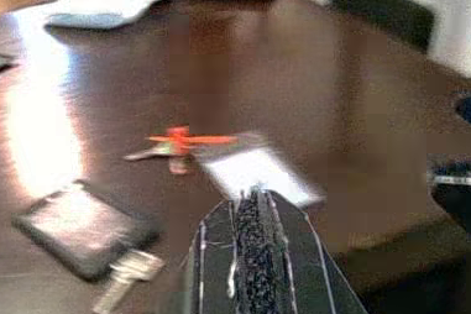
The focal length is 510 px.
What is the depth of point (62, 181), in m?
0.394
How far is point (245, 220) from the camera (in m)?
0.093
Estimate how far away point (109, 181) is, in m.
0.392
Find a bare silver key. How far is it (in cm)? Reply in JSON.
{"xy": [137, 265], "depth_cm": 30.8}
